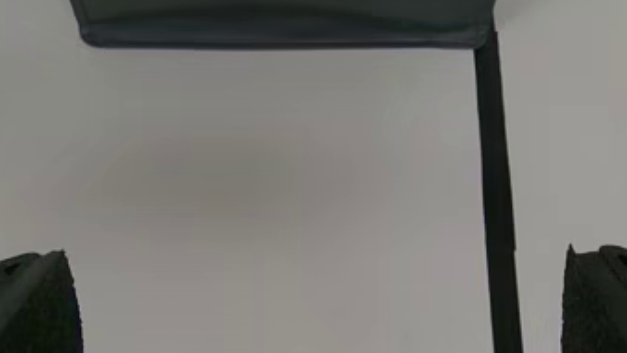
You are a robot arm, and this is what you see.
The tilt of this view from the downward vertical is 29 degrees.
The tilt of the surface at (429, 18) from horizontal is 89 degrees.
